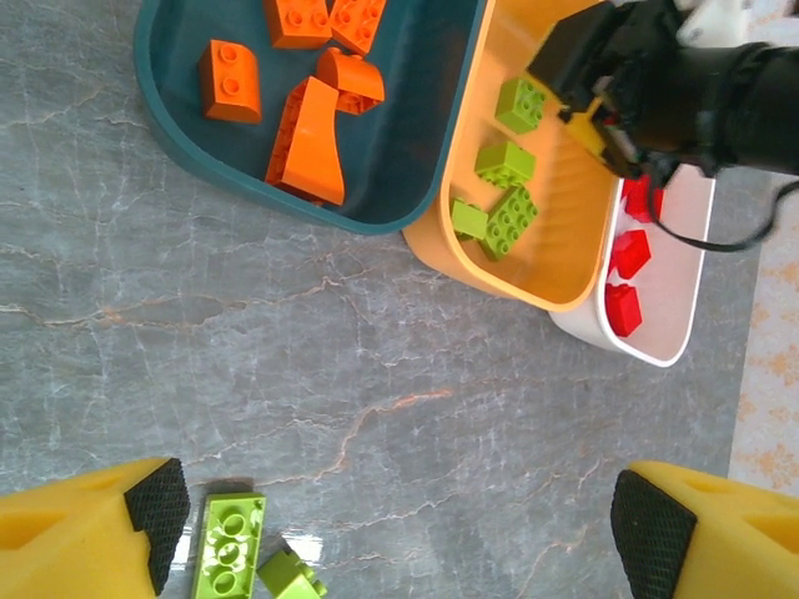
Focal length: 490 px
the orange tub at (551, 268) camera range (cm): 39.0
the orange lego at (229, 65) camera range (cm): 24.9
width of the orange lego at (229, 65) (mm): 29
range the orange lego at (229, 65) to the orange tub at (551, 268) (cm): 27.0
